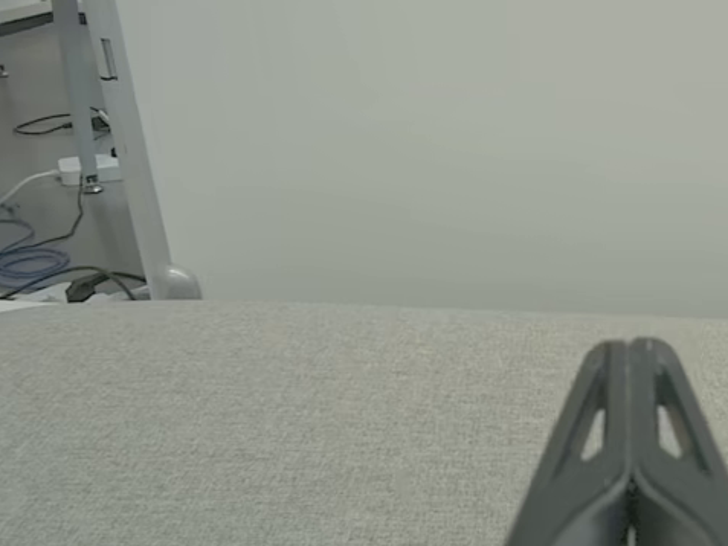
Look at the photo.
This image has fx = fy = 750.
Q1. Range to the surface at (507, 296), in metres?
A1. 0.725 m

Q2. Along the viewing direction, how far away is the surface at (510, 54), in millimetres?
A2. 616 mm

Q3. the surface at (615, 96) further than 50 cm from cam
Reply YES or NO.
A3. YES

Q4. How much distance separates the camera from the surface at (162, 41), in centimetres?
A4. 71.0 cm

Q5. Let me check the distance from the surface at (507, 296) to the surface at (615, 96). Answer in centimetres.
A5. 22.2 cm

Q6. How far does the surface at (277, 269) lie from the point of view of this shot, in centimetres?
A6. 78.8 cm

